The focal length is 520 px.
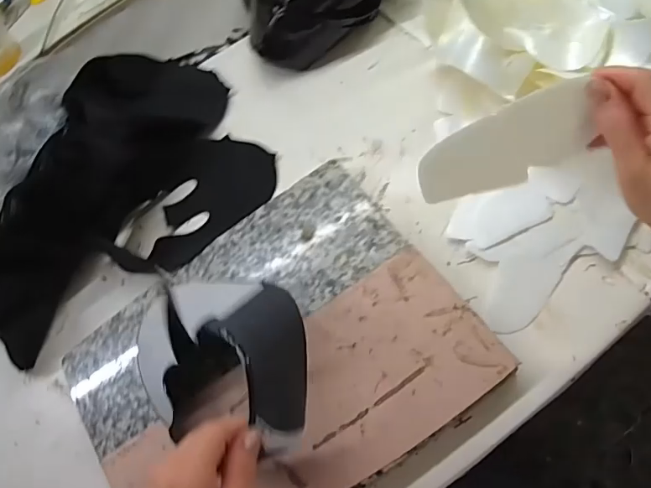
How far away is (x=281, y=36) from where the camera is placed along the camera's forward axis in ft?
1.97

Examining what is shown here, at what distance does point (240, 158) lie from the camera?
59.2 cm

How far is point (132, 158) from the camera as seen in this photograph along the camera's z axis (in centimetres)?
58.5

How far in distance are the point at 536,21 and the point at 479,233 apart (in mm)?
256

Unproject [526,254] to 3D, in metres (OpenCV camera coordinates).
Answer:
(0.186, 0.012, 0.458)

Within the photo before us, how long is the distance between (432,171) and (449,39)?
0.29 meters

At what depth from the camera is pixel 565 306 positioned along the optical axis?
0.43m

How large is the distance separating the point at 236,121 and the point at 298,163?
109mm

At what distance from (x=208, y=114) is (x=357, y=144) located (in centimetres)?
19.7

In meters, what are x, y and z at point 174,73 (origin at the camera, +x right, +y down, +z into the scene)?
(-0.210, -0.219, 0.648)

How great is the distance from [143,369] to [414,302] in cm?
27.3

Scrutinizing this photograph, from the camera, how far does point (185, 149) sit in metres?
0.61

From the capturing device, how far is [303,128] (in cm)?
59.2

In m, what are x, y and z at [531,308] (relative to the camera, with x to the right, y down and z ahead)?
(0.183, 0.061, 0.439)

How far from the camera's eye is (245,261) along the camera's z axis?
505mm

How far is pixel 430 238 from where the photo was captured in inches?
19.57

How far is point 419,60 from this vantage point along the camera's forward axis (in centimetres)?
60.1

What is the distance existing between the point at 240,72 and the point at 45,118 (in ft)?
0.97
